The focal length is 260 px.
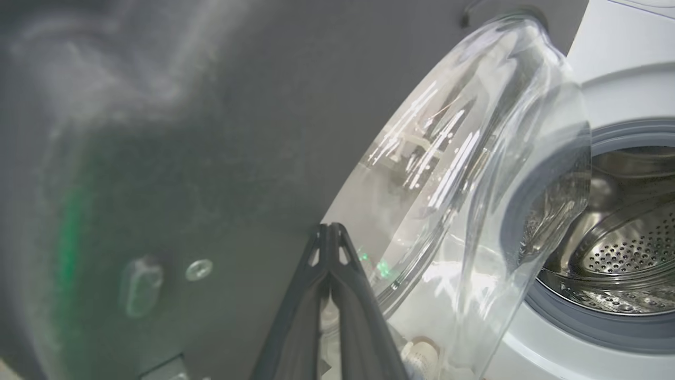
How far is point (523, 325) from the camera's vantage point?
0.418 m

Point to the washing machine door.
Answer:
[185,158]

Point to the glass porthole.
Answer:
[463, 158]

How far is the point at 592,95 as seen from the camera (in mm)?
296

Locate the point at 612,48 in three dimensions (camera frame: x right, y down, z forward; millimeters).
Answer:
(311, -153, 273)

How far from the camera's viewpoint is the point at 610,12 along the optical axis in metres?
0.267

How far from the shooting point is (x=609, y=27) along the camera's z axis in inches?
10.68

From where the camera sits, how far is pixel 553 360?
397mm

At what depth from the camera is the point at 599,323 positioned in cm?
35.8

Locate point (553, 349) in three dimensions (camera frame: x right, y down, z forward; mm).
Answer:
(347, 262, 398)

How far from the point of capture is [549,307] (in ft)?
1.280

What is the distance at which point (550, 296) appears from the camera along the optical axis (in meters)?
0.387
